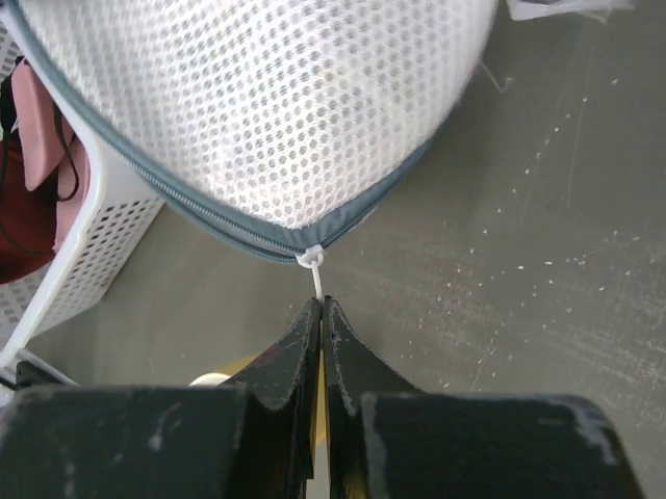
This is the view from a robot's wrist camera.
Range to point 417,100? Roughly is fine.
=> The range from the camera to point 417,100 is 0.14 m.
How far back from the lens is point 405,228? Roughly is fine.
=> The distance between the camera and point 405,228 comes out to 0.29 m.
Depth to point 660,148, please. Roughly is fine.
=> Along the camera's viewing axis, point 660,148 is 0.22 m out.
If you measured straight from point 472,304 to point 405,228 with a ruler, what would you get? Roughly is fine.
=> The segment joining point 472,304 and point 405,228 has a length of 0.07 m.
Compared with point 222,17, is point 472,304 closer to the camera? (Y/N)
=> N
Between point 245,200 and point 306,280, which is further from where the shot was taken?
=> Of point 306,280 and point 245,200, the more remote from the camera is point 306,280.
Tell me the distance between point 222,17 and point 306,280. Roughly is fine.
=> From point 222,17 to point 306,280 it is 0.22 m.
